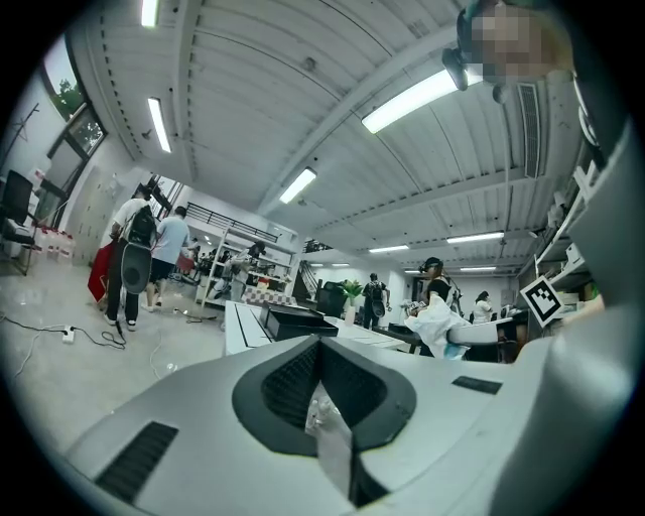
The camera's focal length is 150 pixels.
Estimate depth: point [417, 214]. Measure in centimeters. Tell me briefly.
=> In this image, the depth of point [417, 214] is roughly 292.8 cm.
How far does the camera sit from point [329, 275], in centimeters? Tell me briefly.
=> In camera coordinates, point [329, 275] has a depth of 538.4 cm.
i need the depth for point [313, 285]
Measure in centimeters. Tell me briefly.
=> In camera coordinates, point [313, 285] has a depth of 538.4 cm.
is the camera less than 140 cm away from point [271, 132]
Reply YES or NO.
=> NO
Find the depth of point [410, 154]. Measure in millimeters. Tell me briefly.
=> The estimated depth of point [410, 154] from the camera is 1706 mm.
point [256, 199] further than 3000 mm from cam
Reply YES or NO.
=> YES
